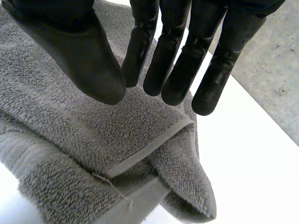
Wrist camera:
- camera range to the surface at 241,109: 48.4 cm.
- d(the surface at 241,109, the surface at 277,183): 19.9 cm.
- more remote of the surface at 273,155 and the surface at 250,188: The surface at 273,155.
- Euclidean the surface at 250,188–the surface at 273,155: 17.1 cm.
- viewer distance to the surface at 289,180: 37.4 cm.
